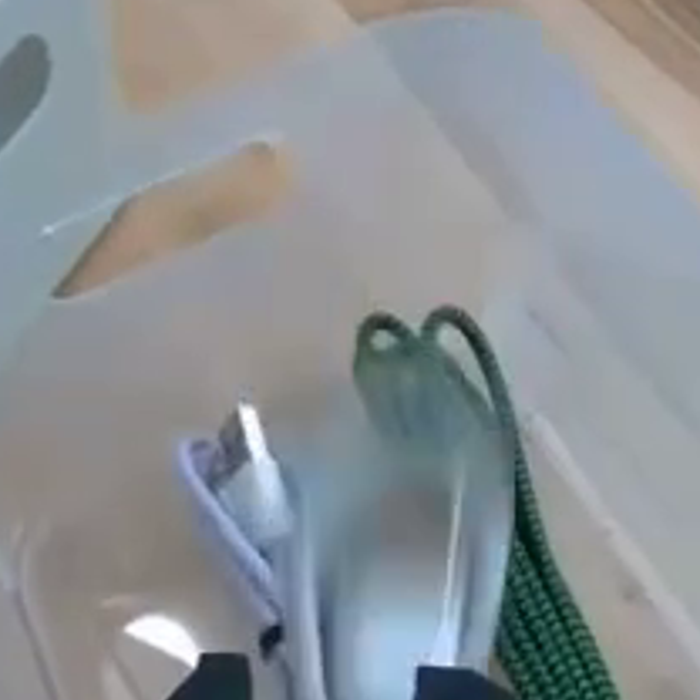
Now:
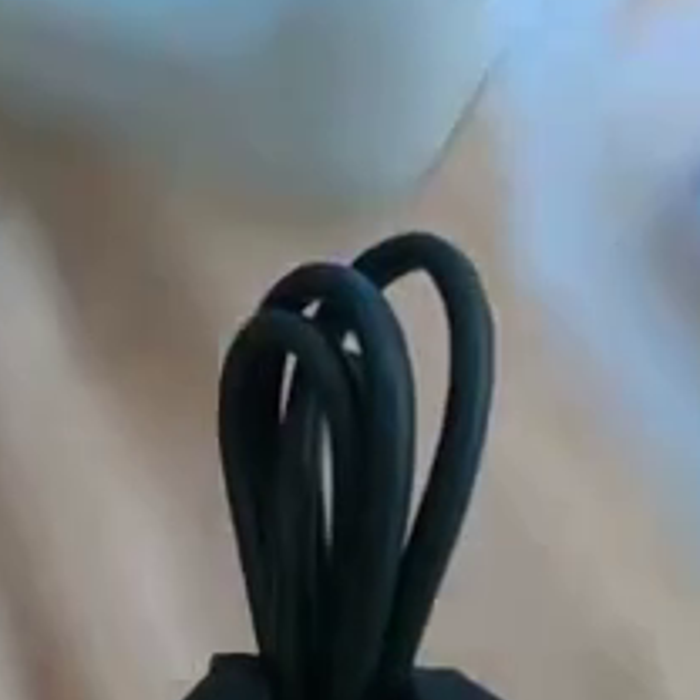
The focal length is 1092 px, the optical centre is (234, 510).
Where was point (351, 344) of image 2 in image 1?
moved
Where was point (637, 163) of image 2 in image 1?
[175, 411]
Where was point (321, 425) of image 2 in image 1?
moved
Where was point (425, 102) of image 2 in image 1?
out of view
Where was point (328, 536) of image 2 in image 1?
moved
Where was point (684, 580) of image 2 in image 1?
out of view
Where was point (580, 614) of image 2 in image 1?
out of view
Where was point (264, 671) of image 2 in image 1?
on the gripper
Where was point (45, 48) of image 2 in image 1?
out of view
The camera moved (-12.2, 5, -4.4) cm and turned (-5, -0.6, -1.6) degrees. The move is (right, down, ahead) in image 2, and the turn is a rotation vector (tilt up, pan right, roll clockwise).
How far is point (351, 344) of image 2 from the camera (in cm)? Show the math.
Same point in image 1: it moved, so can't triangulate
Depth ≈ 10.3 cm
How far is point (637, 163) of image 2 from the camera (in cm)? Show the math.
Same point in image 1: (175, 411)
Lens distortion: small
Corrected for the turn = (175, 411) rotated by (5, 0.6, 1.6) degrees = (190, 313)
Disparity in x = 190 − 637 = -447 px
Pixels from centre = 190 − 234 = -44 px
Depth = (focal length × move right − pixels from centre × move ahead) / disparity = (1092 × (-12.2) − (-44) × (-4.4)) / (-447) = (-13322.4 − 193.6) / (-447) = -13516 / (-447) = 30.2 cm
